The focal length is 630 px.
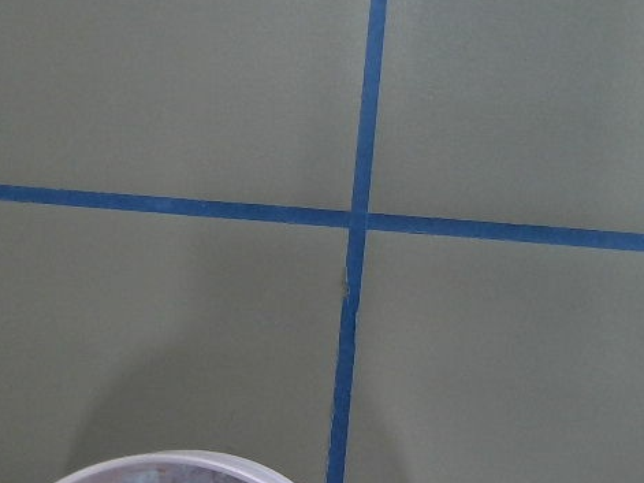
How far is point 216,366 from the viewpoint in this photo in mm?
382

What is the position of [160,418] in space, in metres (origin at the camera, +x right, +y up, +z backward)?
(-0.096, -0.105, -0.385)

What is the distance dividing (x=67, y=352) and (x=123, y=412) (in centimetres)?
5.1

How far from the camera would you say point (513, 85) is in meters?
0.364

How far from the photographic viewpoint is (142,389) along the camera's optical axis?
15.26 inches

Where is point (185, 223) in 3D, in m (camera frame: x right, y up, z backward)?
(-0.083, 0.011, -0.389)

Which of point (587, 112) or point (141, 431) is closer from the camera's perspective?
point (587, 112)

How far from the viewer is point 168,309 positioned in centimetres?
38.8

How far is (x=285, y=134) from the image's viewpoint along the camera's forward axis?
38.3 centimetres

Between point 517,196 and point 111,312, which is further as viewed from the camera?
point 111,312

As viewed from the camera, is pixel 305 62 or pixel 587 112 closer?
pixel 587 112

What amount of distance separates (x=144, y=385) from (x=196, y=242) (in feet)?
0.296

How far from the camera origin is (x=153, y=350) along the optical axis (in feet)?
1.273

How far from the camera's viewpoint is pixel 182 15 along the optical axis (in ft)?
1.300

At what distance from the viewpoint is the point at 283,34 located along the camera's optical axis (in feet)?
1.267

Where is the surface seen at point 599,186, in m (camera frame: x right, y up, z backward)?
(0.158, 0.031, -0.355)

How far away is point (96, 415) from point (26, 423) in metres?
0.045

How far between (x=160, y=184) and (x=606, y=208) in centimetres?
26.4

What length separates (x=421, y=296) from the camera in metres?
0.366

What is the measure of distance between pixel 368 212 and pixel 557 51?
0.145 meters

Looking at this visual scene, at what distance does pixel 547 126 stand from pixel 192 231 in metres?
0.220
